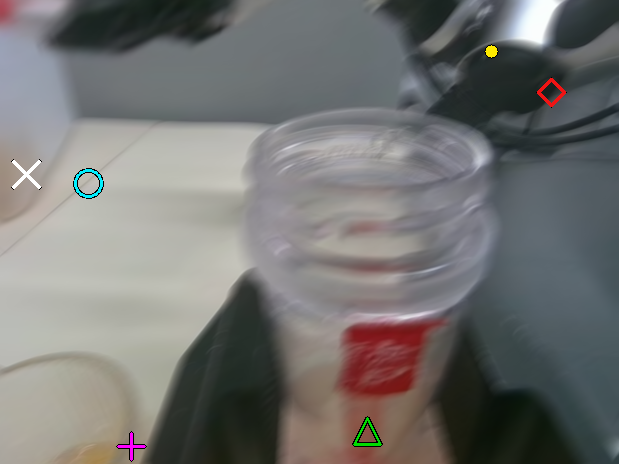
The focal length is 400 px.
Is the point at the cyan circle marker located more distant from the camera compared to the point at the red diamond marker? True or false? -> true
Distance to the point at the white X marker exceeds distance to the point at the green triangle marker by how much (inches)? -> Roughly 13.3 inches farther from the camera.
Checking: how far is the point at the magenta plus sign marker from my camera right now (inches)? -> 4.7 inches from the camera.
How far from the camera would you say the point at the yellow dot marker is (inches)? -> 9.7 inches from the camera.
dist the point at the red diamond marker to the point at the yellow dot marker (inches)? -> approx 2.0 inches
